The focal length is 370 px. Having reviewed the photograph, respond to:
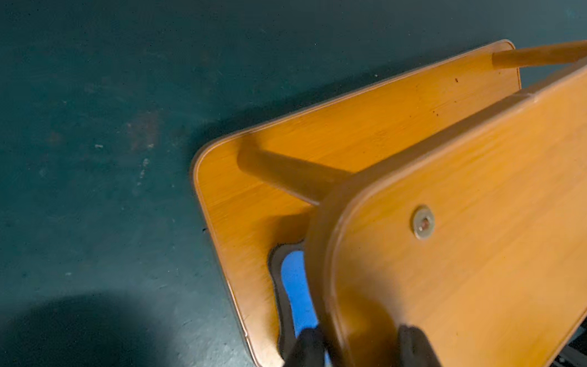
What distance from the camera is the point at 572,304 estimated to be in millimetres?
141

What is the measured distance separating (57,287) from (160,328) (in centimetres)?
5.0

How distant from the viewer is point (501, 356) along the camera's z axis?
0.397 feet

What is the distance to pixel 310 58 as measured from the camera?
0.750ft

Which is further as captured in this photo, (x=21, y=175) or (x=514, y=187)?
(x=21, y=175)

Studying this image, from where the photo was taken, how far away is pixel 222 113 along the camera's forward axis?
212 millimetres

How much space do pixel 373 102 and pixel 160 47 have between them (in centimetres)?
13.2

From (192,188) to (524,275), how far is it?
0.531 ft

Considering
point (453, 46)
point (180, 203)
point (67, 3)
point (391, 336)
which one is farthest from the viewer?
point (453, 46)

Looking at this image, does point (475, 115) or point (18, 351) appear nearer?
point (475, 115)

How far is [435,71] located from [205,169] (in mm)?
181

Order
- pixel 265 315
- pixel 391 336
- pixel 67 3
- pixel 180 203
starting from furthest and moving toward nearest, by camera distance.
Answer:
pixel 265 315
pixel 180 203
pixel 67 3
pixel 391 336

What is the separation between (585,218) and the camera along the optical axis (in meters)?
0.140

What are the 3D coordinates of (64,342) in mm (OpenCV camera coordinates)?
(-99, 65, 200)

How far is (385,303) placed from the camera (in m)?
0.096

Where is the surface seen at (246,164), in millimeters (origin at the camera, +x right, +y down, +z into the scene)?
(-23, -10, 206)

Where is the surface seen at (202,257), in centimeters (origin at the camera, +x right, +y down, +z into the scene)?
(-4.6, 3.6, 22.0)

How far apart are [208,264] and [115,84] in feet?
0.319

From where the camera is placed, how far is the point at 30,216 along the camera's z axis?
0.187m

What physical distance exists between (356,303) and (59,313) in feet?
0.523

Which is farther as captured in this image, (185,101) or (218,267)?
(218,267)

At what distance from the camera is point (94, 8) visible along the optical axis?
7.18 inches

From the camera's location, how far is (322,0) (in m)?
0.226
